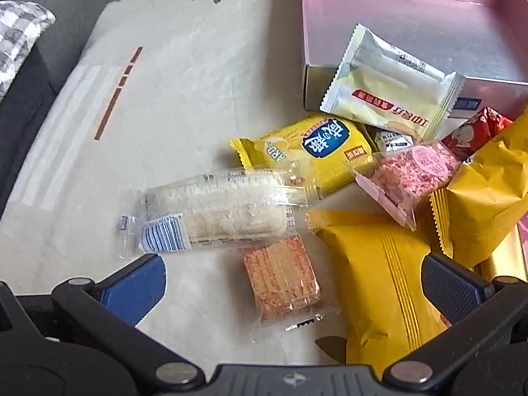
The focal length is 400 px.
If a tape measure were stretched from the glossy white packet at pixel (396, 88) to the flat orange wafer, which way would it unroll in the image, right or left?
Left.

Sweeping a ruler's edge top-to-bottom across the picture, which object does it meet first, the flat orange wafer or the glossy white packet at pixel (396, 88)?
The glossy white packet.

